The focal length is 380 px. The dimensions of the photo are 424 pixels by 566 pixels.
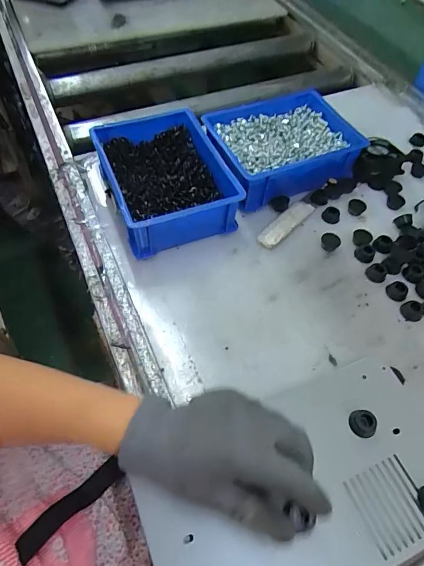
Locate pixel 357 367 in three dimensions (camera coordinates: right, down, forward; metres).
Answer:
(0.151, 0.088, 0.396)

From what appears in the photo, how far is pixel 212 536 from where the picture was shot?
1.003 feet

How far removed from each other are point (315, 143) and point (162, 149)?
0.740 feet

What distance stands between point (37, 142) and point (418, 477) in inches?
25.35

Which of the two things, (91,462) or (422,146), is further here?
(422,146)

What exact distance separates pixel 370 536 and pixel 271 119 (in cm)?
53.6

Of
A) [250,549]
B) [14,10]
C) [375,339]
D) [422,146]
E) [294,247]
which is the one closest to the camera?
[250,549]

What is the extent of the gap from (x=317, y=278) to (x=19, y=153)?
3.500 ft

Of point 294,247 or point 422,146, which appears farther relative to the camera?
point 422,146

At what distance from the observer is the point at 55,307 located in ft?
4.633

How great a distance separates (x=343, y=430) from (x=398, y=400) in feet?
0.228

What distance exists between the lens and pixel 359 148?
53.8 centimetres

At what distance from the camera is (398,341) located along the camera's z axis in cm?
42.8

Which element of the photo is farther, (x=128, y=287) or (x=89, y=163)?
(x=89, y=163)

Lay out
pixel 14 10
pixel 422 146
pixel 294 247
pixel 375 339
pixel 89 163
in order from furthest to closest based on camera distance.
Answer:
pixel 14 10, pixel 422 146, pixel 89 163, pixel 294 247, pixel 375 339

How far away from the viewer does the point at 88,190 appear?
54.2 cm

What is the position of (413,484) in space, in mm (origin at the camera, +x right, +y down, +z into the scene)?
(177, 177, 334)

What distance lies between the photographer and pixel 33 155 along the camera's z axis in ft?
3.845

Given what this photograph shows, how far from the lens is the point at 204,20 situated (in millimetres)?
1083

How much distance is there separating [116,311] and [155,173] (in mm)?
215

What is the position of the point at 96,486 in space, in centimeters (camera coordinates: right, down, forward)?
(-13.3, 23.3, 43.6)

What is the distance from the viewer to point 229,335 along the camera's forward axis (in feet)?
1.388

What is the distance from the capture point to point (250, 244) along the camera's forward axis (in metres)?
0.500
